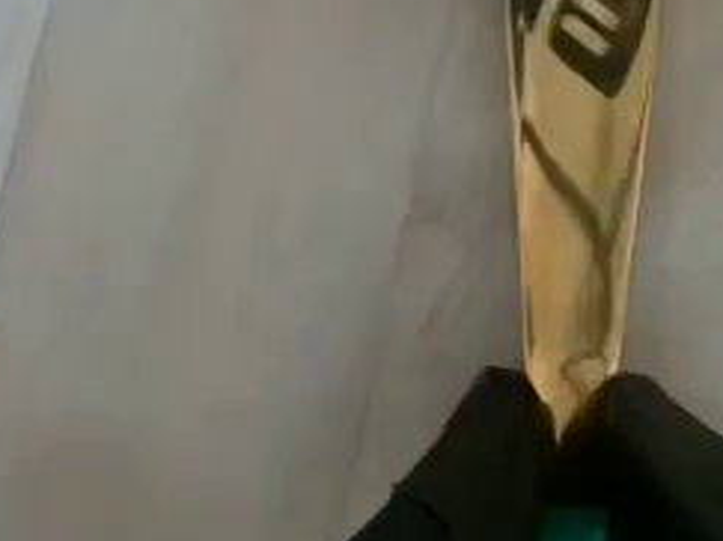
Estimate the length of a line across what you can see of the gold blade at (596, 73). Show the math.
Real size ≈ 1.3 cm
Endpoints: (512, 70), (652, 75)
Size in pixels = sqrt((652 - 512)^2 + (75 - 70)^2) = 140 px
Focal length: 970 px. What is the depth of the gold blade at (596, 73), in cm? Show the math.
Distance from the camera = focal length * real size / size in pixels = 970 * 1.3 / 140 = 9.0 cm
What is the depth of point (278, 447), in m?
0.094
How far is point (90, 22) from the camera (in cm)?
9.6
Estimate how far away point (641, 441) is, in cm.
8.5
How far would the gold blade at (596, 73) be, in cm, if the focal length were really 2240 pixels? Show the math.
Distance from the camera = focal length * real size / size in pixels = 2240 * 1.3 / 140 = 20.8 cm
